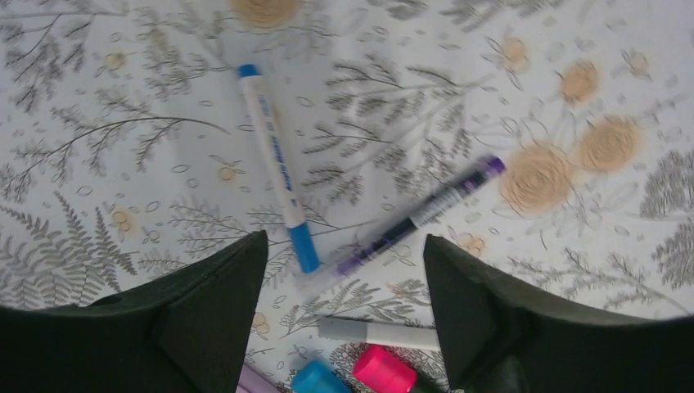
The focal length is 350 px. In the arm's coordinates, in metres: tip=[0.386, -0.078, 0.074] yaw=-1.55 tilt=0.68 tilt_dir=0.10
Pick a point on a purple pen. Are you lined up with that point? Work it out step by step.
Purple pen: pixel (340, 270)
Spot straight below the gripper: (352, 211)
Offset right in the image ≈ -0.007 m
Offset up in the image ≈ -0.035 m
Image right, in the arm's axes = (cos(yaw), sin(yaw)) = (cos(-1.55), sin(-1.55)) = (0.021, -1.000)
Image up, in the arm's axes = (-sin(yaw), cos(yaw)) = (1.000, 0.021)
Move = offset right × image right + offset up × image up = -0.007 × (0.021, -1.000) + (-0.035) × (1.000, 0.021) = (-0.035, 0.006) m
New position = tip + move = (0.386, -0.078) + (-0.035, 0.006) = (0.351, -0.072) m
Distance to move = √((-0.035)² + 0.006²) = 0.036 m
Lined up (within 0.02 m)? 0.036 ≥ 0.02, so no
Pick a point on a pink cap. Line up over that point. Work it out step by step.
Pink cap: pixel (381, 372)
Spot straight below the gripper: (352, 211)
Offset right in the image ≈ 0.019 m
Offset up in the image ≈ -0.098 m
Image right, in the arm's axes = (cos(yaw), sin(yaw)) = (cos(-1.55), sin(-1.55)) = (0.021, -1.000)
Image up, in the arm's axes = (-sin(yaw), cos(yaw)) = (1.000, 0.021)
Move = offset right × image right + offset up × image up = 0.019 × (0.021, -1.000) + (-0.098) × (1.000, 0.021) = (-0.098, -0.021) m
New position = tip + move = (0.386, -0.078) + (-0.098, -0.021) = (0.288, -0.099) m
Distance to move = √((-0.098)² + (-0.021)²) = 0.100 m
Lined up before the move (within 0.02 m)? 0.100 ≥ 0.02, so no
